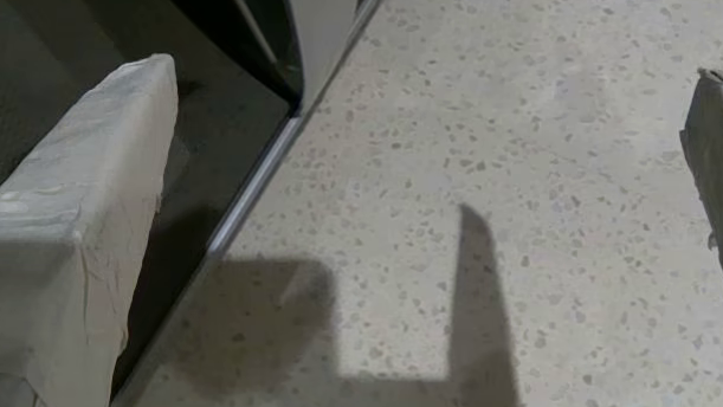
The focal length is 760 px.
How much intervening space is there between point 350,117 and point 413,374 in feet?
0.307

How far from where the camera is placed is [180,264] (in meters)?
0.230

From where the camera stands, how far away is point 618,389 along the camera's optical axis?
0.763 feet

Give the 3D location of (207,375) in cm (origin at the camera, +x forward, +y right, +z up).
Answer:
(25.0, -4.9, -5.4)

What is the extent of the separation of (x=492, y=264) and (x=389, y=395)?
0.053 metres

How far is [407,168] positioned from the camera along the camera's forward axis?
268mm

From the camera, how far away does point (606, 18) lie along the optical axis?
0.918ft

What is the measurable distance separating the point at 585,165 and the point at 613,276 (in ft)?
0.129

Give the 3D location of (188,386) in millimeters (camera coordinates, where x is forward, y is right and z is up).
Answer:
(249, -55, -57)

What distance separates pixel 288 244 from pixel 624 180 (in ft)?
0.378

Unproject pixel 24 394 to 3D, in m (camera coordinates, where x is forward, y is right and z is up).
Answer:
(0.075, -0.032, -0.018)

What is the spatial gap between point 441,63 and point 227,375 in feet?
0.437

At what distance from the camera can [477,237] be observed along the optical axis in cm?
25.6

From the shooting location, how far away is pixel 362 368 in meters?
0.245

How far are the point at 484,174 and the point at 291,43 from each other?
0.346ft

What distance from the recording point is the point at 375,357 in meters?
0.246

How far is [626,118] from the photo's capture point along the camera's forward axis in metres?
0.264

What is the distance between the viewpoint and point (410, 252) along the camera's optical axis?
0.842 feet
